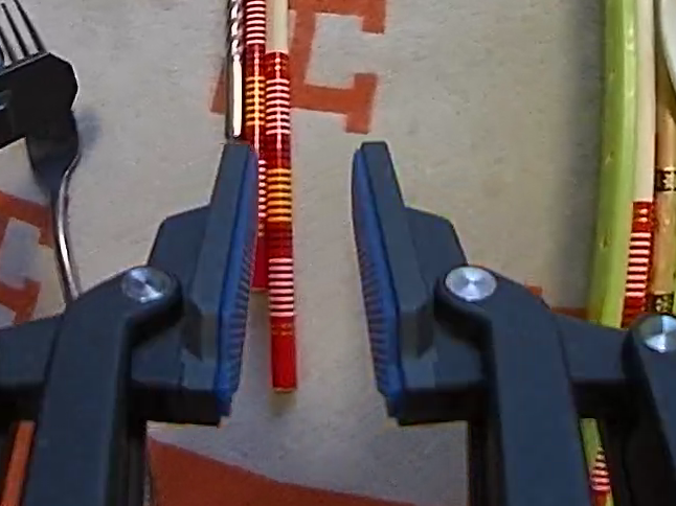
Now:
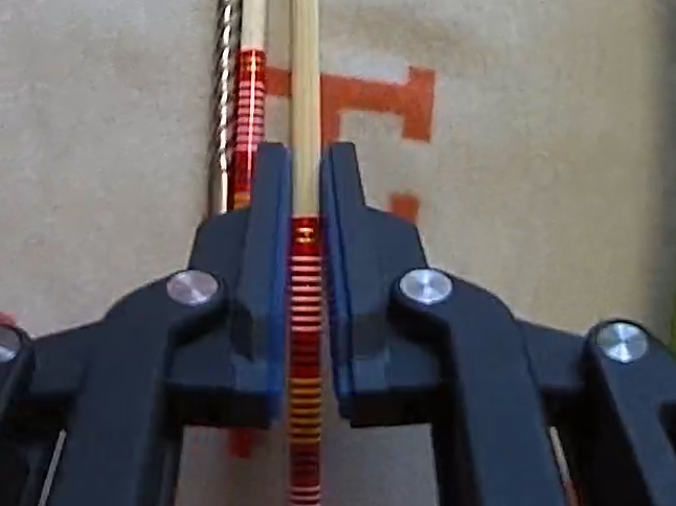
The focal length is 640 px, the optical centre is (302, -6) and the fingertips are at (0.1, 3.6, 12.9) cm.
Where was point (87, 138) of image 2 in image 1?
[128, 49]
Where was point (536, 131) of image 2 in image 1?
[469, 19]
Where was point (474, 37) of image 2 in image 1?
out of view
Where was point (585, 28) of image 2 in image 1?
out of view
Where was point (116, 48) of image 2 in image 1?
out of view
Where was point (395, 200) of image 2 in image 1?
[358, 79]
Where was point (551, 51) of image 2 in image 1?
out of view
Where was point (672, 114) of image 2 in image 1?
[585, 2]
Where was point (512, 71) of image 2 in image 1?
out of view
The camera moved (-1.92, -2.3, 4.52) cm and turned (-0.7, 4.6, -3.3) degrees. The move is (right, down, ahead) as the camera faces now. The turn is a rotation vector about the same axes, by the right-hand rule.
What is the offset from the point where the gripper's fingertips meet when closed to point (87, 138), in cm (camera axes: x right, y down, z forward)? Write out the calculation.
Same point in image 1: (128, 49)
Lens distortion: significant, but it mostly cancels in the depth
Corrected for the turn = (128, 49) rotated by (0.7, -4.6, 3.3) degrees = (69, 31)
Shift in y = 31 - 138 = -107 px
Pixels from centre = 31 - (-6) = 37 px
Depth = (focal length * move down - pixels from centre * move ahead) / shift = (640 * (-2.3) - 37 * 4.52) / (-107) = (-1472 - 167.24) / (-107) = -1639.24 / (-107) = 15.3 cm
Right of the camera: about -5.5 cm
Down from the camera: about 3.6 cm
Offset = (right, down, depth) - fingertips = (-5.5, 3.6, 15.3) - (0.1, 3.6, 12.9) = (-5.6, 0.0, 2.4) cm
Between the fingers? no
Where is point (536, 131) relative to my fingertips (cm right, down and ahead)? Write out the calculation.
Same point in image 1: (469, 19)
Lens distortion: too large to triangulate
Depth: about 13.1 cm
Right of the camera: about 5.1 cm
Down from the camera: about 3.0 cm
Offset = (right, down, depth) - fingertips = (5.1, 3.0, 13.1) - (0.1, 3.6, 12.9) = (5.0, -0.6, 0.2) cm
Between the fingers? maybe
